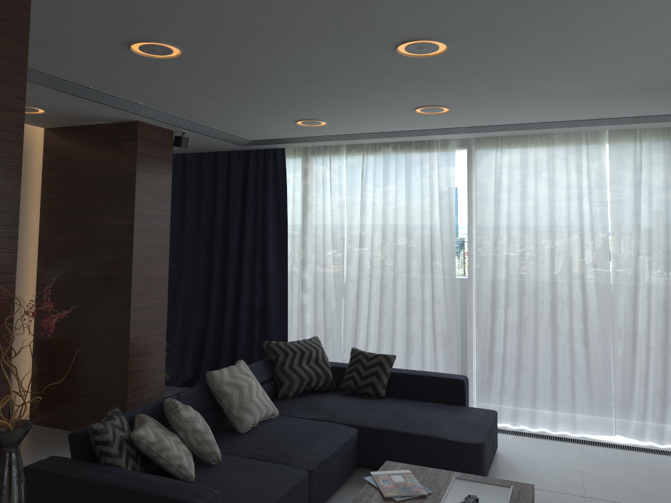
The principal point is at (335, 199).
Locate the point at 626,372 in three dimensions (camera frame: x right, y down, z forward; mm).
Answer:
(2379, 1418, 4738)

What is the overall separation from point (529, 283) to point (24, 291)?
4.42 metres

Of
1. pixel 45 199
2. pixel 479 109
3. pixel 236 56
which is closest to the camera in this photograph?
pixel 236 56

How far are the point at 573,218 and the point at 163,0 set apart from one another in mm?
3921

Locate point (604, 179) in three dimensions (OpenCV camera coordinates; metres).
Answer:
(2.28, -0.17, 4.90)

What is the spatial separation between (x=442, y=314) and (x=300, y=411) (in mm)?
1729

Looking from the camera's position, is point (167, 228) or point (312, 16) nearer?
point (312, 16)

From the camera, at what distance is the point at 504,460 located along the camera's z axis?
4247 millimetres

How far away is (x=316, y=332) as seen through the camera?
19.1 ft

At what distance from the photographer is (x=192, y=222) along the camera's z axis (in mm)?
6398

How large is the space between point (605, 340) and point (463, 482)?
2.41 meters

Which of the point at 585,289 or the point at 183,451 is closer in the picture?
the point at 183,451

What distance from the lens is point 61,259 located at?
493cm

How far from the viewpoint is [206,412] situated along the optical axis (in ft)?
12.6

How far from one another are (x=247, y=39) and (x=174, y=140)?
2622 millimetres

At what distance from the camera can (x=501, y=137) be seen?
522cm

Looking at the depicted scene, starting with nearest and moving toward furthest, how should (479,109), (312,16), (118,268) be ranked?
(312,16)
(479,109)
(118,268)

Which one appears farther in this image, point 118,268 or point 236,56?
point 118,268

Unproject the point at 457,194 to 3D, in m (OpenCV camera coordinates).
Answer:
(1.16, -0.05, 5.51)

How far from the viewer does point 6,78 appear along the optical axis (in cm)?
163

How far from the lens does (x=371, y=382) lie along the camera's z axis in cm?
471

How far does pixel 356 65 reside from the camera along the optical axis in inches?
126

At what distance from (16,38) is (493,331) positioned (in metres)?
4.45
